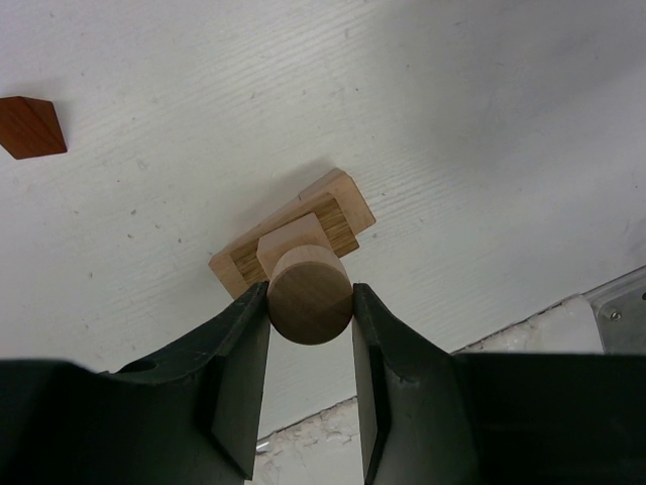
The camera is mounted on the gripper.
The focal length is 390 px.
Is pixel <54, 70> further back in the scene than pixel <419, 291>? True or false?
false

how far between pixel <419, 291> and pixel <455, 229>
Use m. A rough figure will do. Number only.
0.05

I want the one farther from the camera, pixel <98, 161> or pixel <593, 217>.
pixel <593, 217>

